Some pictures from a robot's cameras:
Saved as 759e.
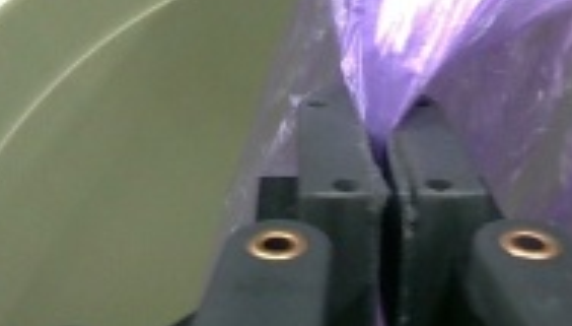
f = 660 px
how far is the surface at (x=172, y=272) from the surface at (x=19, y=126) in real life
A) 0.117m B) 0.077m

B

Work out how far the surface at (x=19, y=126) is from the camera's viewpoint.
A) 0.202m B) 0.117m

A

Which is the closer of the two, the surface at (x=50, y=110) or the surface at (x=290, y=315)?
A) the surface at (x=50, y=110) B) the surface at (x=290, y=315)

B

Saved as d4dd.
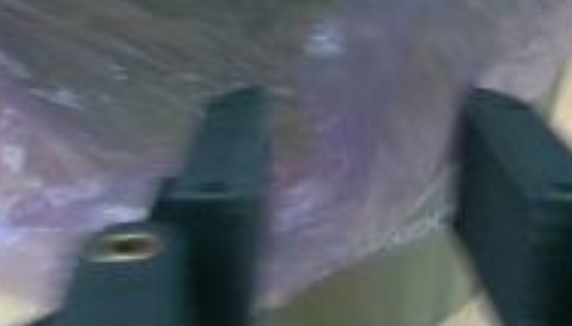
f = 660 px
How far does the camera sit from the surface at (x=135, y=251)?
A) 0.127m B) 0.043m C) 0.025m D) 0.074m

D

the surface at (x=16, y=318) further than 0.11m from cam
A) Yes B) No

A

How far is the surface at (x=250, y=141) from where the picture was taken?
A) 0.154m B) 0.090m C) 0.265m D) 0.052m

B

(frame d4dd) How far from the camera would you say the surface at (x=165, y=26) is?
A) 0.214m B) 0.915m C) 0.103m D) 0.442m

C

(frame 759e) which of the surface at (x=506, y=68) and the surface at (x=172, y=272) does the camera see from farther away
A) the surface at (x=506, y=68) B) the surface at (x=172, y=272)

B

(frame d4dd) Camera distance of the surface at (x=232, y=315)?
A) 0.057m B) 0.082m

B

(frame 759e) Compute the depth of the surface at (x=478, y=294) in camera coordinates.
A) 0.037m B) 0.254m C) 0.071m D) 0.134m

C

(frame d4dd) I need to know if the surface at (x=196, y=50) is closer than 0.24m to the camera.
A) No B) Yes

B

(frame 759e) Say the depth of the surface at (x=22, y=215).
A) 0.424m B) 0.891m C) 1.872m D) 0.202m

D

